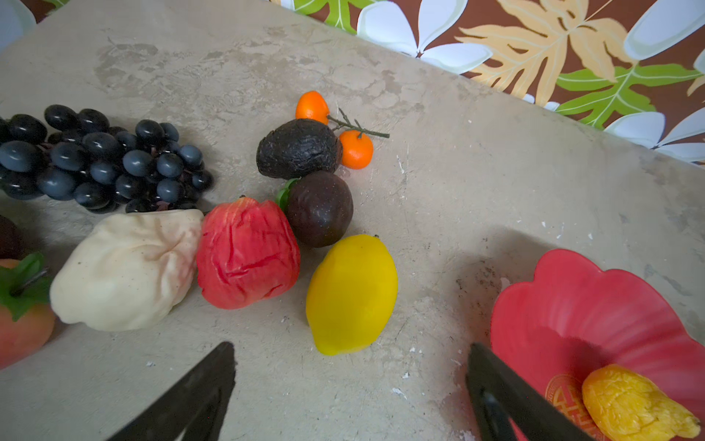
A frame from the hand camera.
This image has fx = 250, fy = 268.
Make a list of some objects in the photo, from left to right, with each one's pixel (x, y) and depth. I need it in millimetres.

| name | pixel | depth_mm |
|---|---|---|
| black grape bunch | [91, 162] | 180 |
| white wrinkled fruit | [129, 272] | 144 |
| red wrinkled fruit | [248, 253] | 155 |
| black avocado | [298, 148] | 215 |
| orange cherry tomato | [311, 105] | 256 |
| black avocado | [319, 210] | 191 |
| yellow wrinkled fruit | [351, 295] | 168 |
| orange cherry tomato | [358, 152] | 262 |
| red flower-shaped bowl | [576, 318] | 252 |

